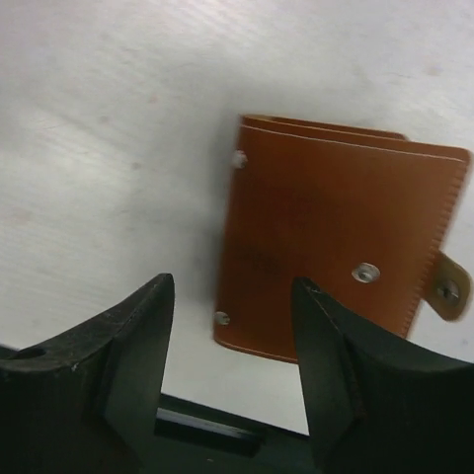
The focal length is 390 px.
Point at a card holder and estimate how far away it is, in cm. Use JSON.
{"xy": [343, 206], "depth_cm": 14.4}
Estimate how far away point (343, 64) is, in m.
0.148
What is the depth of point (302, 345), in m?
0.127
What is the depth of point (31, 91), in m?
0.140
